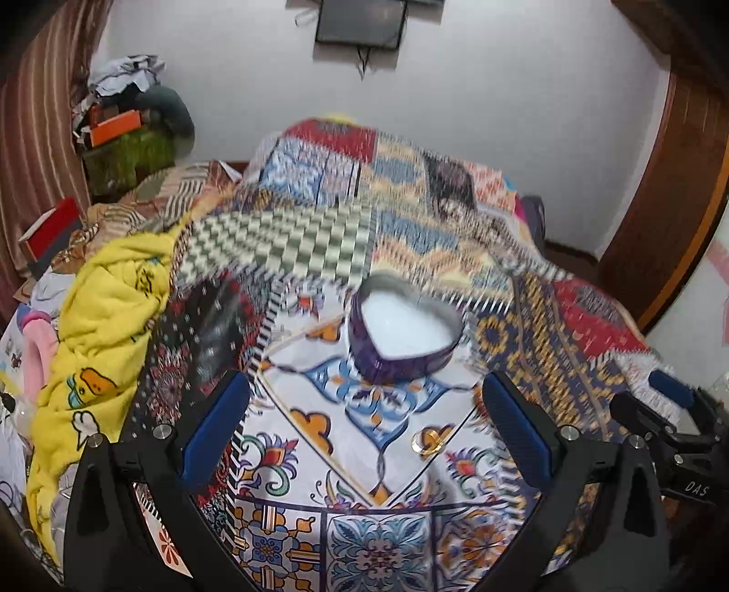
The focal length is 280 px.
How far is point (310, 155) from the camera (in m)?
0.58
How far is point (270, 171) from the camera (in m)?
0.51
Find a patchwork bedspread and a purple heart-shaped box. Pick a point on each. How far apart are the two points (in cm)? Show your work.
Patchwork bedspread: pixel (342, 482), depth ≈ 14.5 cm
Purple heart-shaped box: pixel (378, 369), depth ≈ 20.1 cm
Gap in the image plane ≈ 6.6 cm
Depth gap = 20.1 − 14.5 = 5.6 cm
Straight-line distance = √(gap in the image plane² + depth gap²) = √(6.6² + 5.6²) = 8.7 cm
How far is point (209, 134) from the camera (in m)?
1.22
